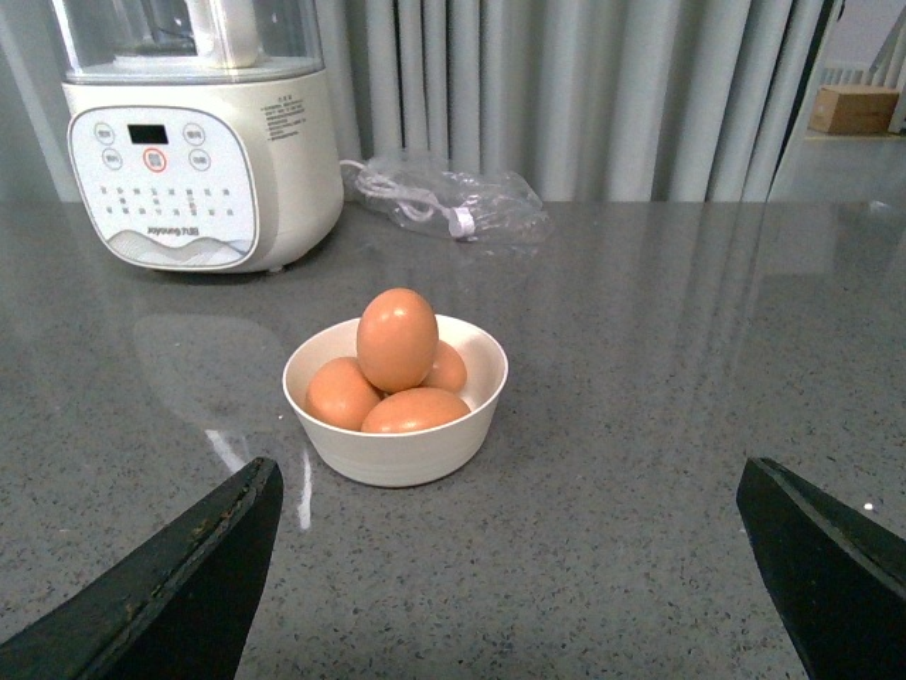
By how much should the gripper move forward to bring its tips level with the bowl located at x=395, y=449?
approximately 12.4 cm
Right or left: which way to slide the gripper toward the bowl located at x=395, y=449?
left
